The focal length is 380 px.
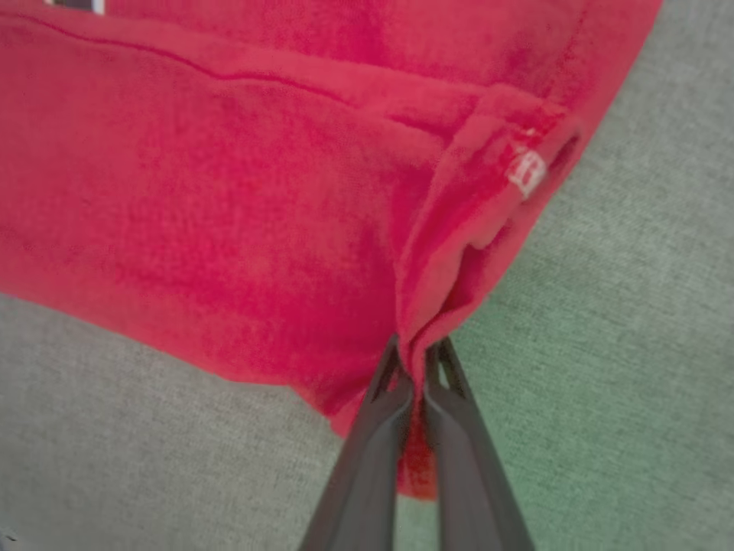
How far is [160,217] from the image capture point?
109 mm

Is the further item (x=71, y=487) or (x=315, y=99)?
(x=71, y=487)

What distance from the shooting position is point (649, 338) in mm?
96

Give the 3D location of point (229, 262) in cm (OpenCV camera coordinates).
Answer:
(-3.7, -0.3, 10.8)

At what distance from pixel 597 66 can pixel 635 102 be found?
0.017 metres

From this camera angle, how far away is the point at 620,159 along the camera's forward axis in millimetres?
94

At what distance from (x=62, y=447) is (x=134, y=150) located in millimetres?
99

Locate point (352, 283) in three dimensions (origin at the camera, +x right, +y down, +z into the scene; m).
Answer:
(-0.004, 0.002, 0.102)

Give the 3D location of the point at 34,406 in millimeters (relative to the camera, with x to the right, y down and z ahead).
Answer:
(-107, 42, 129)

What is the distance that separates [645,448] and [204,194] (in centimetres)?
14.3

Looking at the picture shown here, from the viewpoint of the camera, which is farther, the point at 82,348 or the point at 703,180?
the point at 82,348

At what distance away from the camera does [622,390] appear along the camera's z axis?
98mm

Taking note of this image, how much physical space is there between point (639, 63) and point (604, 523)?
0.131 metres

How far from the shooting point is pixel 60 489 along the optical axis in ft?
0.435

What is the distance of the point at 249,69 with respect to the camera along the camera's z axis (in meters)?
0.097

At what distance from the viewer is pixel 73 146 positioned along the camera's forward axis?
4.31 inches

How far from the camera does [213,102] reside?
101 millimetres

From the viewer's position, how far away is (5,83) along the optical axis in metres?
0.111

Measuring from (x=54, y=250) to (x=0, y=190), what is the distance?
2.4cm

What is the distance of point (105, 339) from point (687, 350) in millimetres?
171
